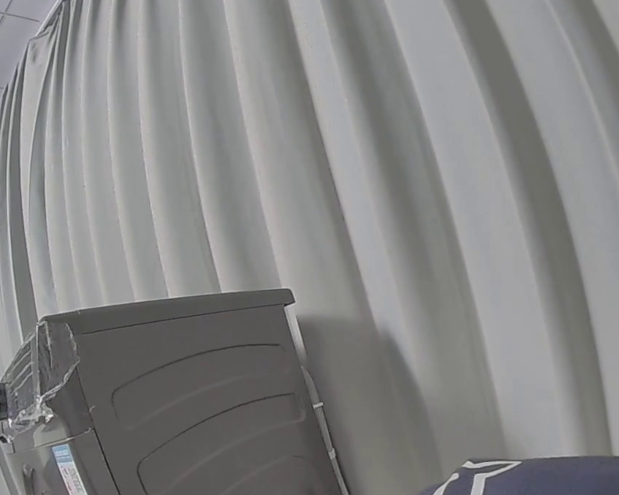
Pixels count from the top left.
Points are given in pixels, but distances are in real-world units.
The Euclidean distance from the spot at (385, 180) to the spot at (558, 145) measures 12.2 inches.
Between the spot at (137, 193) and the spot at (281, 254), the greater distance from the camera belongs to the spot at (137, 193).
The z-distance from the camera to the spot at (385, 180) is 27.7 inches.
